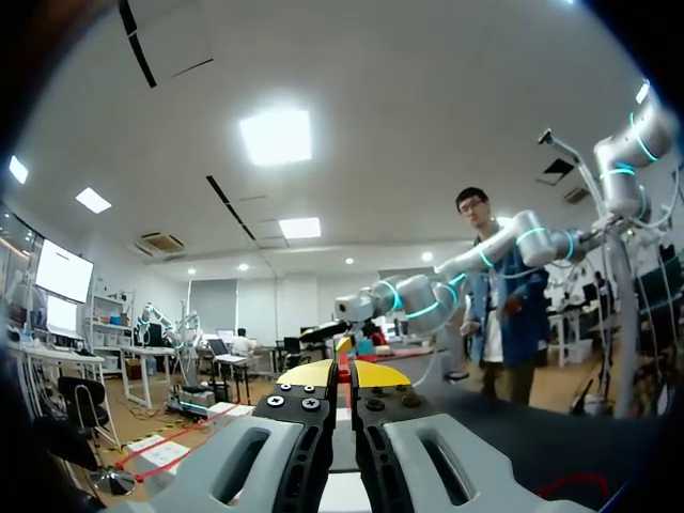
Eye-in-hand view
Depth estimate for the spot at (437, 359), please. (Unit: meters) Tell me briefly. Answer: Roughly 1.80 metres from the viewpoint.
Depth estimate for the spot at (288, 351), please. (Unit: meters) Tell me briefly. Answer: Roughly 4.18 metres from the viewpoint.
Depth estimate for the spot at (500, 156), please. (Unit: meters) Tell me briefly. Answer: Roughly 1.98 metres from the viewpoint.
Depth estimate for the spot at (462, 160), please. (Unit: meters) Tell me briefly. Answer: Roughly 2.15 metres from the viewpoint.
